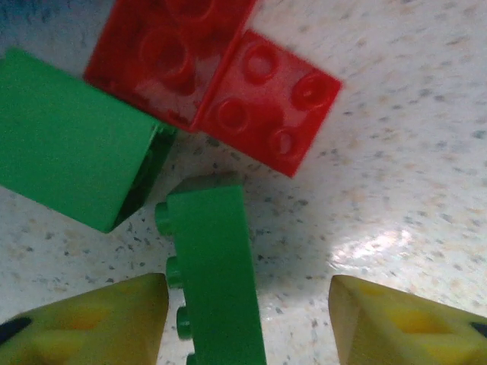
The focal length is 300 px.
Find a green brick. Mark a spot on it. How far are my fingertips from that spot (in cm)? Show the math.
Where the fingertips would meet: pixel (247, 290), depth ≈ 9.3 cm
Green brick: pixel (217, 274), depth ≈ 7.7 cm
Ahead = object depth - fingertip depth = 7.7 - 9.3 = -1.6 cm
Right of the fingertips ≈ -0.8 cm
Down from the fingertips ≈ -1.0 cm
Distance = √(ahead² + right² + down²) = √((-1.6)² + (-0.8)² + (-1.0)²) = 2.0 cm
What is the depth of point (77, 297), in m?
0.073
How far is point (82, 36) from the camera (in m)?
0.096
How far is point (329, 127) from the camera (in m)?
0.104
